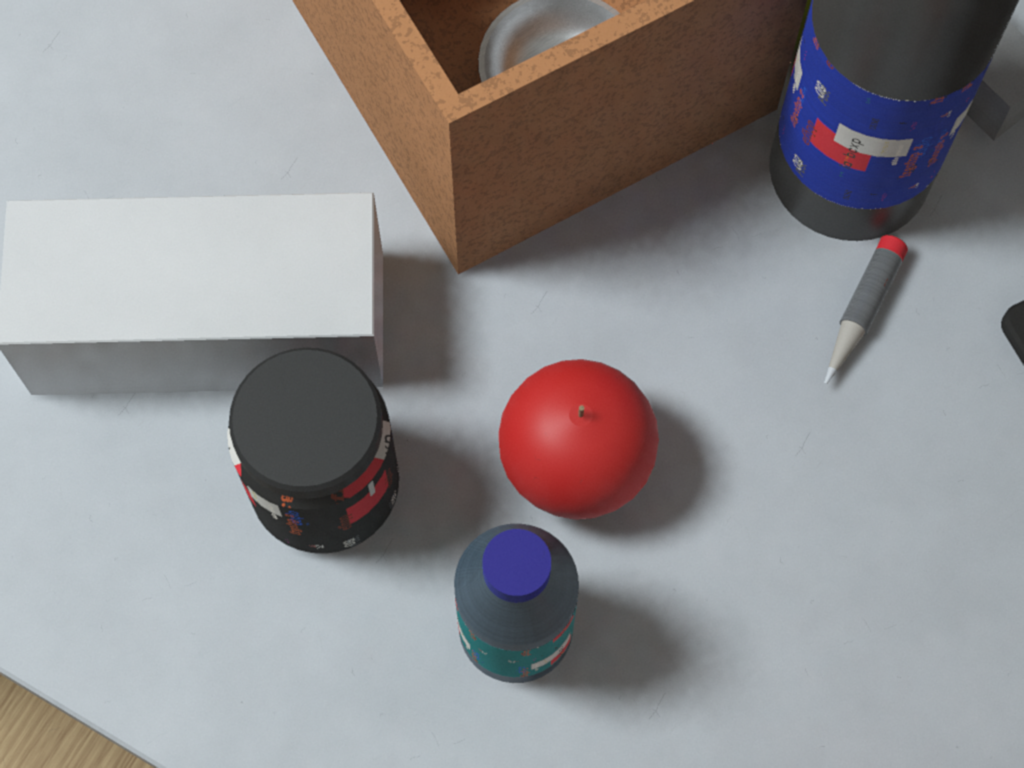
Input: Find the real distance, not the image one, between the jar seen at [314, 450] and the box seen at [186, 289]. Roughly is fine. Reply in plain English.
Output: From the jar seen at [314, 450] to the box seen at [186, 289] it is 12cm.
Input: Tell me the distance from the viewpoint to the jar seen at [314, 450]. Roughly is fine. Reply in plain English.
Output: Along the camera's viewing axis, the jar seen at [314, 450] is 87cm out.
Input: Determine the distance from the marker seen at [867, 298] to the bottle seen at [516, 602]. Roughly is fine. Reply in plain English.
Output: Straight-line distance, the marker seen at [867, 298] to the bottle seen at [516, 602]: 28cm.
